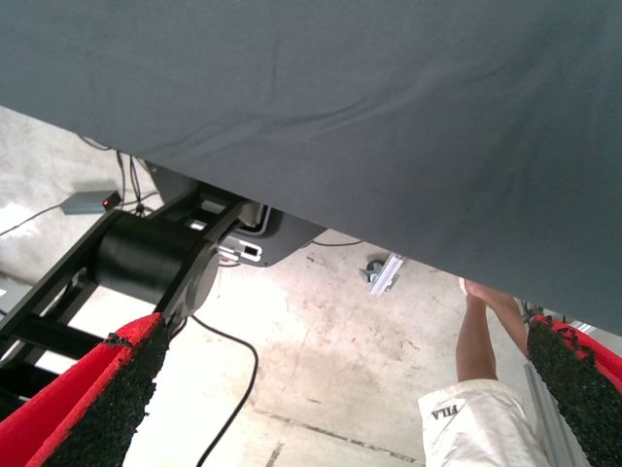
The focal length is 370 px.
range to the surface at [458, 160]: 229 millimetres
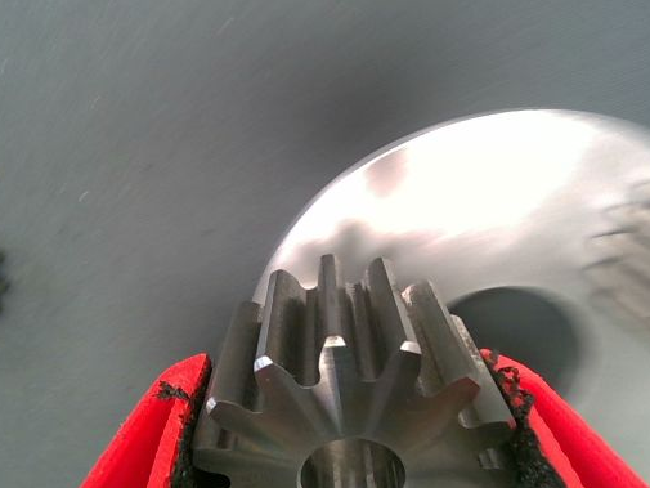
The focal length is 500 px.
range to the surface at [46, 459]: 151 millimetres
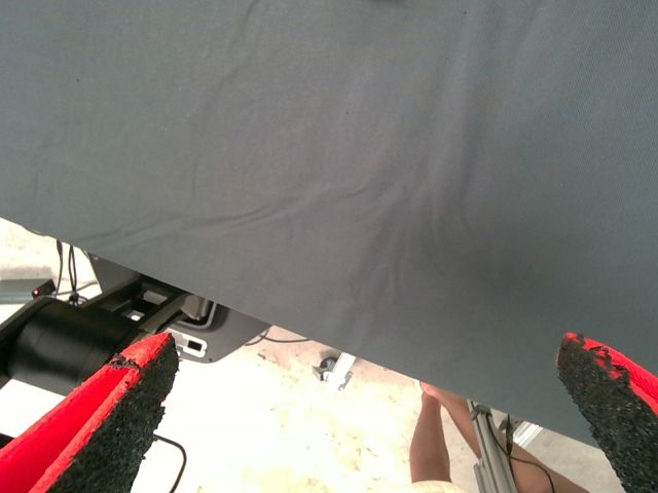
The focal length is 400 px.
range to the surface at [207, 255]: 313 millimetres
